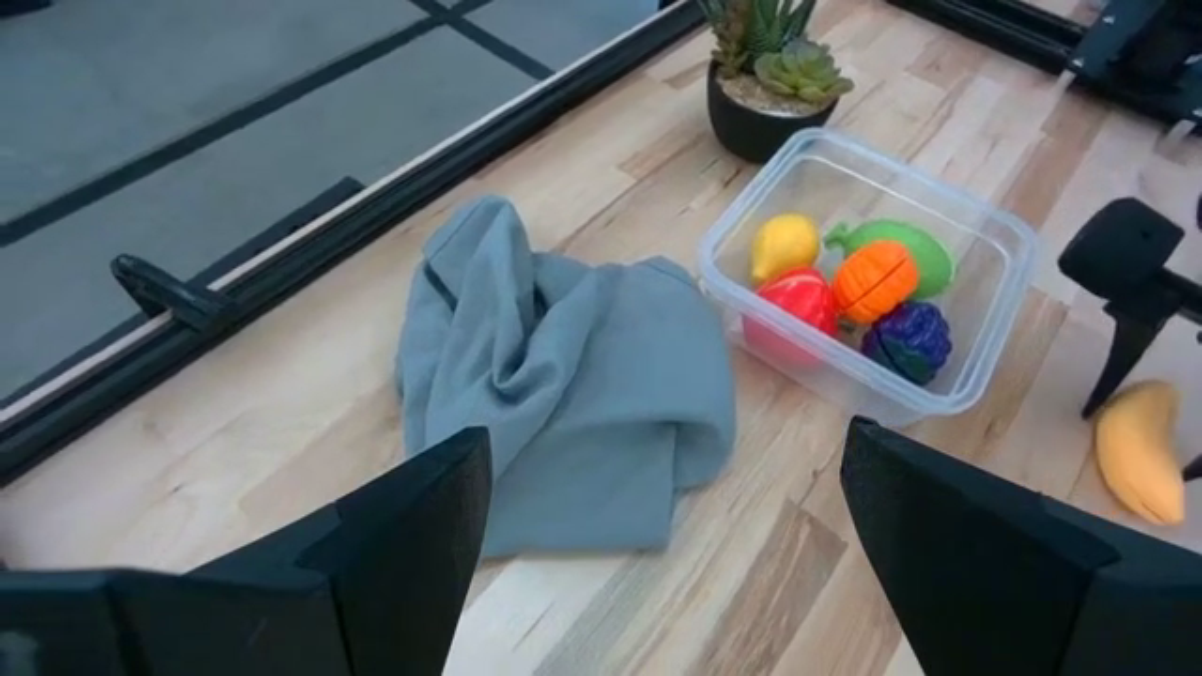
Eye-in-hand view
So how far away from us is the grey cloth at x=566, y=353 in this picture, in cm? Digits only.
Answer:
30.5
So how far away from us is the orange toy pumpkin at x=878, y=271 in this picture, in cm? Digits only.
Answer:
36.1
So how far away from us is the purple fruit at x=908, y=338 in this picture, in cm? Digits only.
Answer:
35.2
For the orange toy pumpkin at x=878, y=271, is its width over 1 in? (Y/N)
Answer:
Y
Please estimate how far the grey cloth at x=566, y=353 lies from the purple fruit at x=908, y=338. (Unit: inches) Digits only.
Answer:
7.9
